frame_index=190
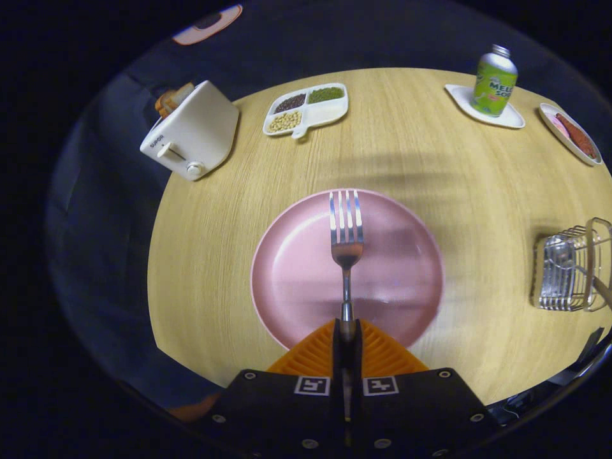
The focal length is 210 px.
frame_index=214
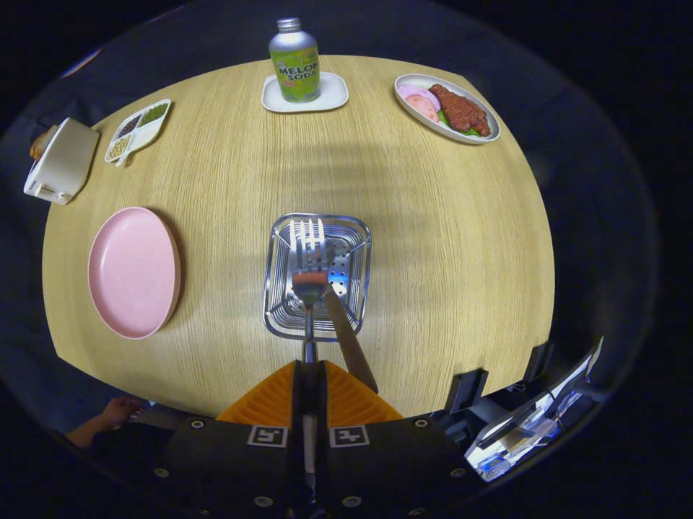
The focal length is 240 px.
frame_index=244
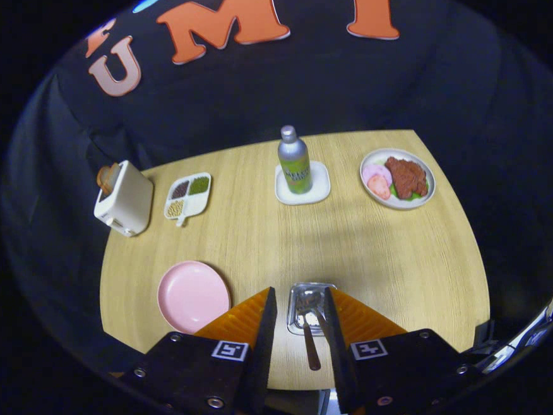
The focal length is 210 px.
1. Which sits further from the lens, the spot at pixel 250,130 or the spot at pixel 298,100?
the spot at pixel 250,130
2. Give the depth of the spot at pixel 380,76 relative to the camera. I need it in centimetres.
44.9 cm
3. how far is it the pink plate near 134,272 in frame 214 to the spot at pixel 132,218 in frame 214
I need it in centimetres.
9.3 cm
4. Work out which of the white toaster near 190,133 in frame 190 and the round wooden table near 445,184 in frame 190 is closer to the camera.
the round wooden table
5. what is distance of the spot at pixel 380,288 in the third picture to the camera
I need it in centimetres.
32.6 cm
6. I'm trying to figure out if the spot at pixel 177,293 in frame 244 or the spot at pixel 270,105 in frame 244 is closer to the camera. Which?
the spot at pixel 177,293 in frame 244
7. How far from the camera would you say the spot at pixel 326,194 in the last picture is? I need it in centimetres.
47.1 cm
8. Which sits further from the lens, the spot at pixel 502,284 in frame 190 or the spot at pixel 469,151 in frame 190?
the spot at pixel 469,151 in frame 190
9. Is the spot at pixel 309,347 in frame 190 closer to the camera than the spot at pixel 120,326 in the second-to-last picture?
yes
